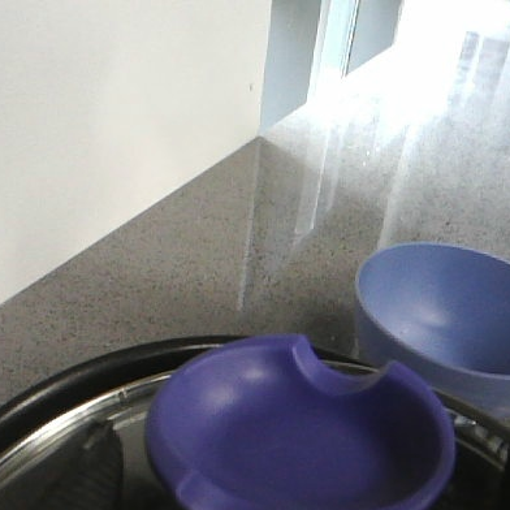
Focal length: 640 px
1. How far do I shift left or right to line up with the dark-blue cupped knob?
left: 0.5 cm
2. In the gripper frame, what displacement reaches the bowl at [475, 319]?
right: 12.5 cm, down: 12.3 cm and forward: 35.0 cm
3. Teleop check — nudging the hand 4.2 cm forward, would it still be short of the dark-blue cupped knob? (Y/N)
N
